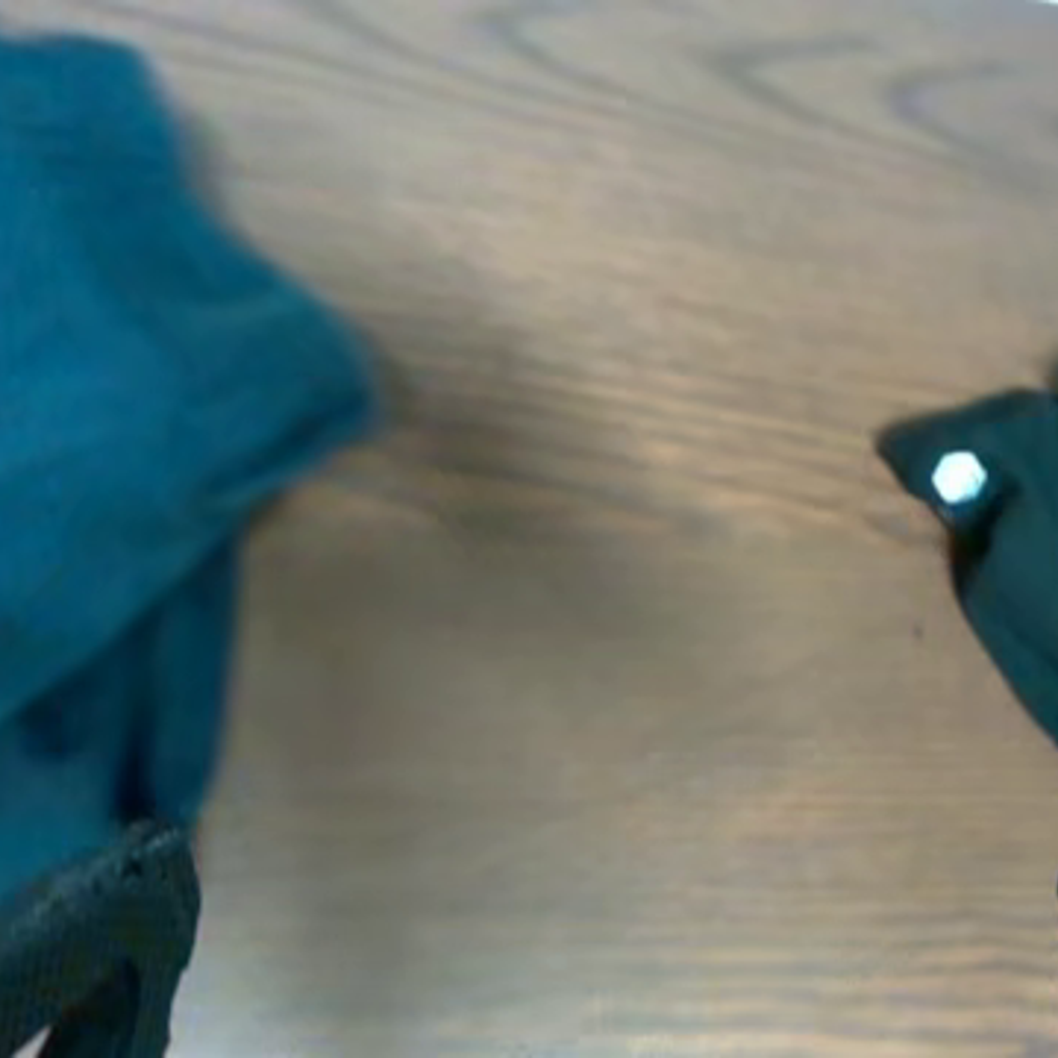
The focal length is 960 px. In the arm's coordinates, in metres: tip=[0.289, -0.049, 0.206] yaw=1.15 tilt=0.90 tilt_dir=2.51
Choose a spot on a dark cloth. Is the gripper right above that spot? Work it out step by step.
Dark cloth: pixel (16, 380)
Going straight down, the gripper lands at: (439, 924)
Error right in the picture: about -0.127 m
Error up in the picture: about 0.128 m
Picture right, in the arm's axes = (cos(yaw), sin(yaw)) = (cos(1.15), sin(1.15)) = (0.408, 0.913)
Picture up, in the arm's axes = (-sin(yaw), cos(yaw)) = (-0.913, 0.408)
Move = error right * picture right + error up * picture up = -0.127 * (0.408, 0.913) + 0.128 * (-0.913, 0.408) = (-0.169, -0.064) m
New position = tip + move = (0.289, -0.049) + (-0.169, -0.064) = (0.120, -0.113) m
Length of the move = sqrt((-0.169)^2 + (-0.064)^2) = 0.181 m
Lined up (within 0.02 m)? 0.181 >= 0.02, so no
